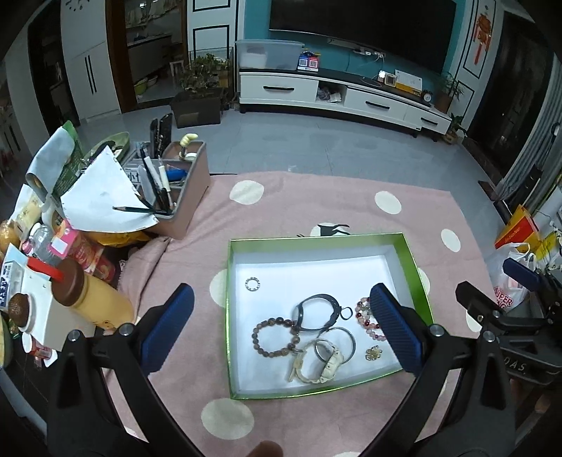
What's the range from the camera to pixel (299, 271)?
34.3 cm

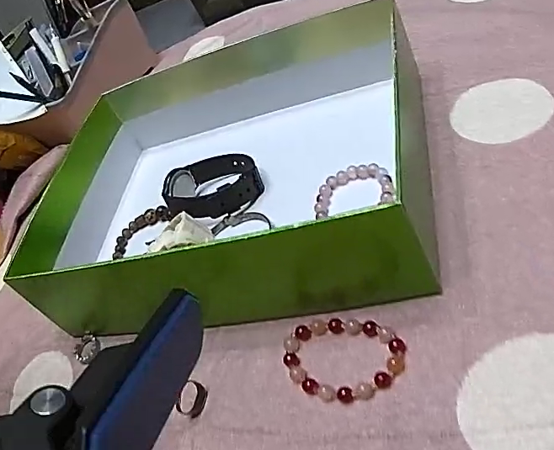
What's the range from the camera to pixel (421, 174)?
27.2 cm

